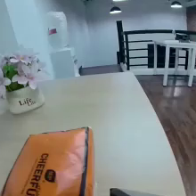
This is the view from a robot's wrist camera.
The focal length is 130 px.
From the viewpoint of this photo, point (174,83) is 266.8 cm away.
From the viewpoint of this photo, the pack near (43,193) is 7.8 cm away.
From the viewpoint of this photo, point (128,193) is 7.1 cm away.
From the viewpoint of this photo, point (150,83) is 269.8 cm away.
From the viewpoint of this photo, point (10,118) is 34.4 cm away.
From the viewpoint of this photo, point (119,151) is 22.0 cm away.
The estimated depth of point (123,86) from the camera is 49.7 cm.
The direct distance between point (128,193) and the pack near (43,193) works out to 6.1 cm.
